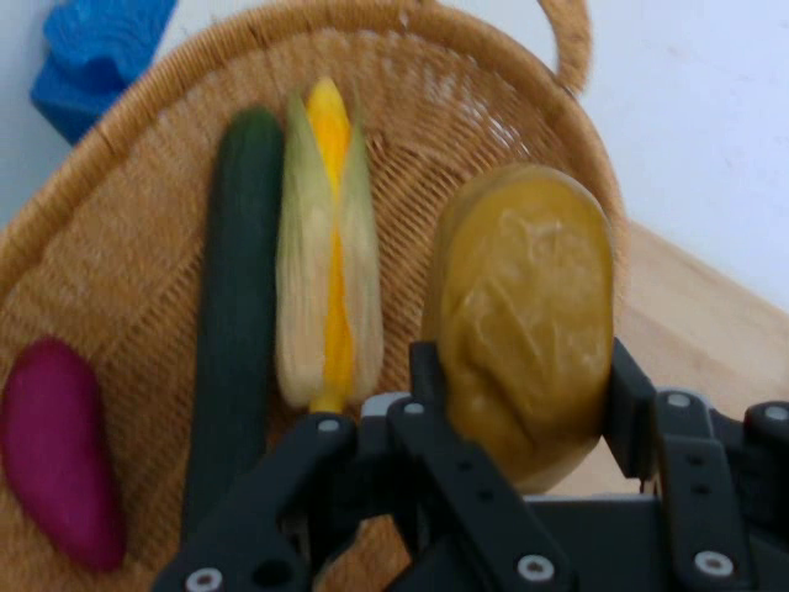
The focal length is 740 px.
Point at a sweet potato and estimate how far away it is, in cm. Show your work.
Location: (56, 450)
Edges: (35, 342), (76, 562)
Apparent span = √((76 − 35)² + (562 − 342)²) = 224 px
Real span ≈ 10.9 cm
Distance from the camera = focal length × real span / apparent span = 740 × 10.9 / 224 = 36.0 cm
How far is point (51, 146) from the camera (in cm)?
60.5
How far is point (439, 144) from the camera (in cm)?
42.8
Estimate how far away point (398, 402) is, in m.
0.152
